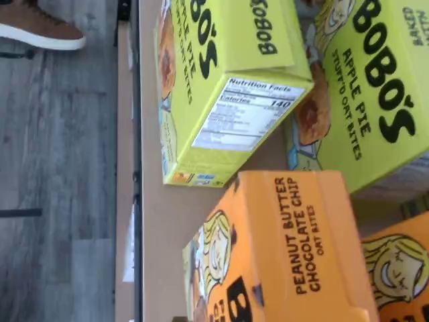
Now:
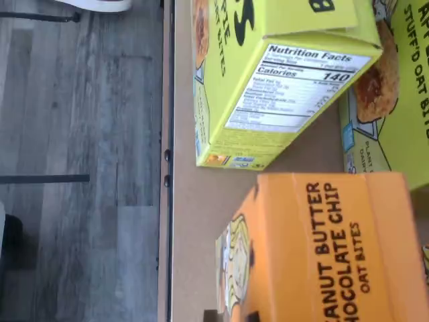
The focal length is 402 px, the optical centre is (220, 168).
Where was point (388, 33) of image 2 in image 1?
[320, 72]
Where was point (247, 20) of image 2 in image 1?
[211, 59]
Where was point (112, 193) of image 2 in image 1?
[65, 227]
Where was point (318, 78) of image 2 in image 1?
[267, 105]
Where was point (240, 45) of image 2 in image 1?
[205, 78]
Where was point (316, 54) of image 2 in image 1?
[265, 86]
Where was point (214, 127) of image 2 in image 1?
[182, 147]
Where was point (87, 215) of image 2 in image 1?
[39, 250]
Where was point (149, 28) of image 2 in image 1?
[104, 65]
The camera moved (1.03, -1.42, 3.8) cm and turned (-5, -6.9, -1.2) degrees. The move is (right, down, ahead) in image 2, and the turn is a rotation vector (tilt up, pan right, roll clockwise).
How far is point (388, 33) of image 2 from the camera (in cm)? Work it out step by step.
Same point in image 1: (320, 72)
Lens distortion: small
Corrected for the turn = (320, 72) rotated by (5, 6.9, 1.2) degrees = (379, 32)
Disparity in x = 379 − 388 = -9 px, too small to triangulate
Estimated depth ≈ 25.1 cm
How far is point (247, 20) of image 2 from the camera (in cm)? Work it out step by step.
Same point in image 1: (211, 59)
Lens distortion: small
Corrected for the turn = (211, 59) rotated by (5, 6.9, 1.2) degrees = (263, 20)
Disparity in x = 263 − 247 = 16 px
Pixels from centre = 263 − 220 = 43 px
Depth = (focal length × move right − pixels from centre × move ahead) ÷ disparity = (402 × 1.03 − 43 × 3.8) ÷ 16 = (414.06 − 163.4) ÷ 16 = 250.66 ÷ 16 = 15.7 cm
